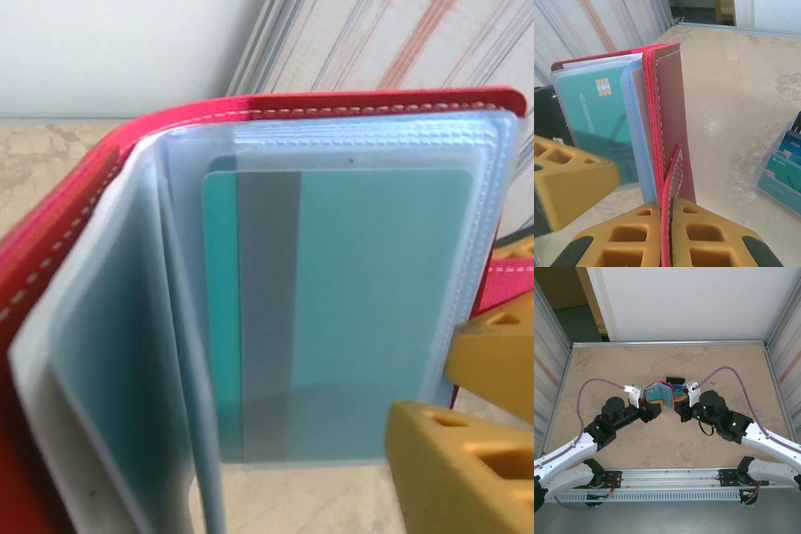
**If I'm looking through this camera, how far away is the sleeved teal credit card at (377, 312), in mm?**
108 millimetres

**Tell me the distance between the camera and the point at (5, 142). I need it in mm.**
497 millimetres

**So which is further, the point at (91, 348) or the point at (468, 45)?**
the point at (468, 45)

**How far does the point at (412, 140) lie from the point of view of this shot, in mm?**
89 millimetres

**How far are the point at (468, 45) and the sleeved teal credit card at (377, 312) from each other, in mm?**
664 millimetres

